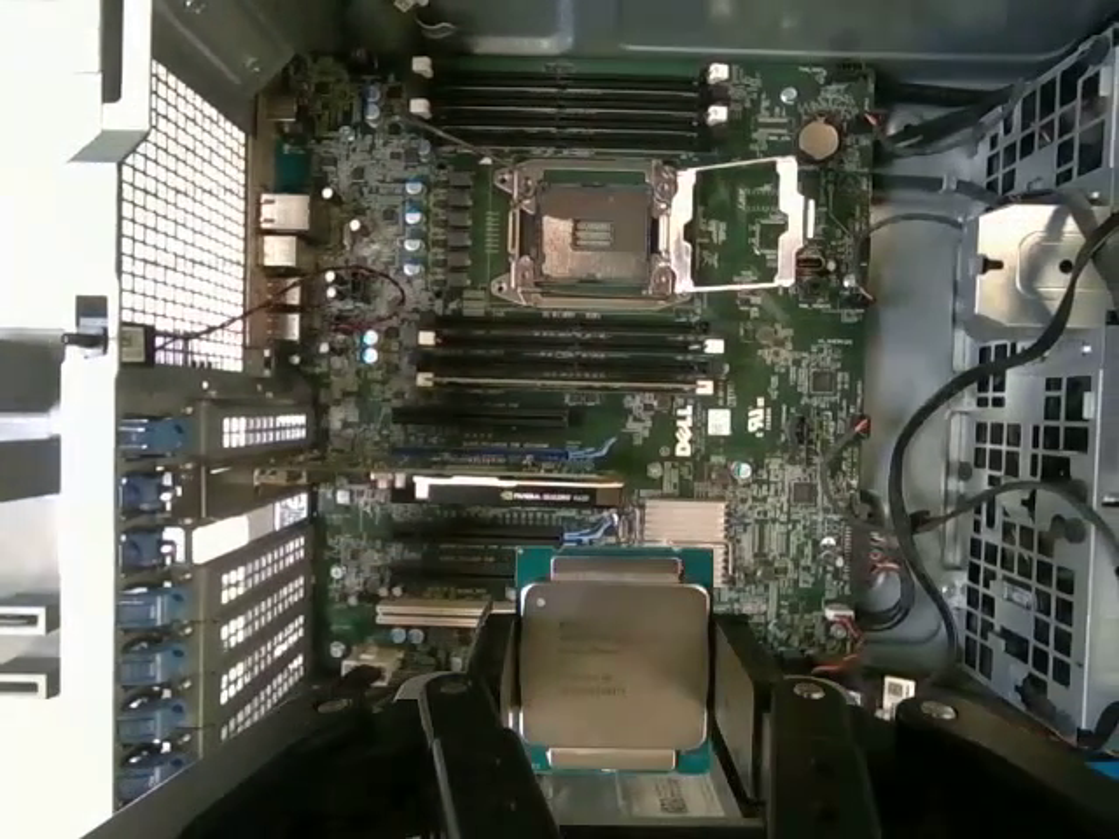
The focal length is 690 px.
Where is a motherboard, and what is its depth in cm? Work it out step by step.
Position in the image: (584, 318)
Edge pixels: (303, 363), (861, 363)
Apparent size = 861 - 303 = 558 px
True size: about 29.1 cm
Depth = focal length * true size / apparent size = 690 * 29.1 / 558 = 36.0 cm
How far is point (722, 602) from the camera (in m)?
0.364
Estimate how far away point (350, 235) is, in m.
0.354
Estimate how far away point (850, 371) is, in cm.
36.1
